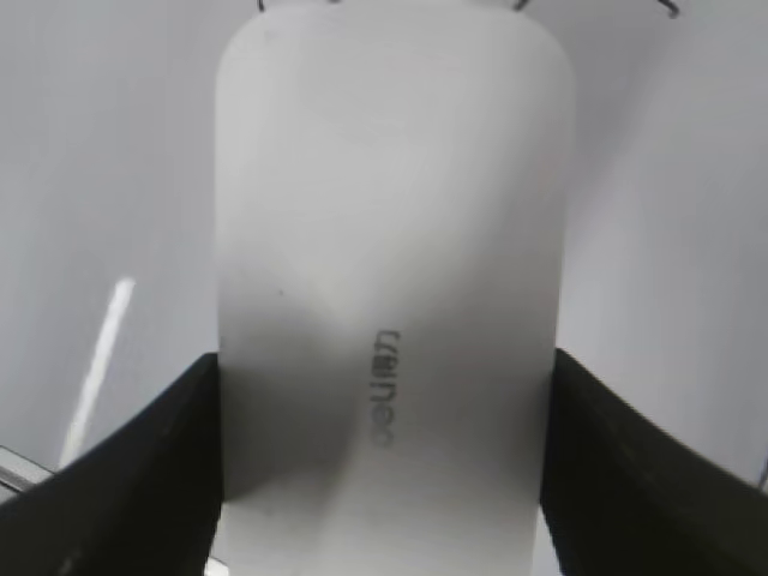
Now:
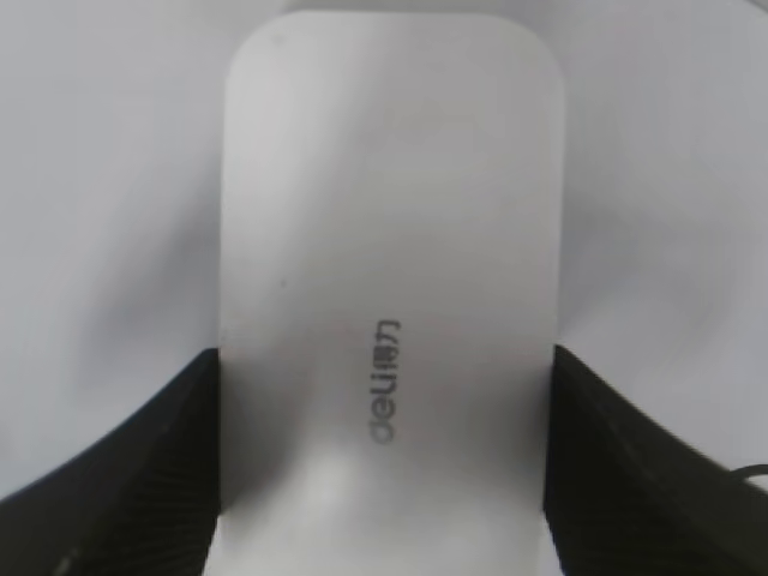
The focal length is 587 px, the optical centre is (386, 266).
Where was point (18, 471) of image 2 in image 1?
[201, 76]
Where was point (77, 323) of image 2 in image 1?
[222, 0]
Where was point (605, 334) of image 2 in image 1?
out of view
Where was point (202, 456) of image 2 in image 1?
on the gripper
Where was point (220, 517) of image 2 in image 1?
on the gripper
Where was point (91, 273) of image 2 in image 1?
out of view
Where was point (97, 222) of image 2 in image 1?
out of view
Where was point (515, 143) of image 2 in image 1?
out of view
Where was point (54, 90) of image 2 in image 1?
out of view
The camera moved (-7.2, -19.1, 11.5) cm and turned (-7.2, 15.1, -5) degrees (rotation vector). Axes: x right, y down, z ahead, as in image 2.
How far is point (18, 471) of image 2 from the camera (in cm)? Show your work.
Match in image 1: (201, 76)
Lens distortion: small
Corrected for the turn = (201, 76) rotated by (7.2, -15.1, 5) degrees = (19, -68)
Disparity in y = -68 - 471 = -539 px
Pixels from centre = -68 - 266 = -334 px
Depth = (focal length * move down - pixels from centre * move ahead) / disparity = (587 * (-19.1) - (-334) * 11.5) / (-539) = (-11211.7 - (-3841)) / (-539) = -7370.7 / (-539) = 13.7 cm
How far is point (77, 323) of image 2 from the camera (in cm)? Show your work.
Match in image 1: (222, 0)
Lens distortion: small
Corrected for the turn = (222, 0) rotated by (7.2, -15.1, 5) degrees = (50, -159)
Disparity in y = -159 - 323 = -482 px
Pixels from centre = -159 - 266 = -425 px
Depth = (focal length * move down - pixels from centre * move ahead) / disparity = (587 * (-19.1) - (-425) * 11.5) / (-482) = (-11211.7 - (-4887.5)) / (-482) = -6324.2 / (-482) = 13.1 cm
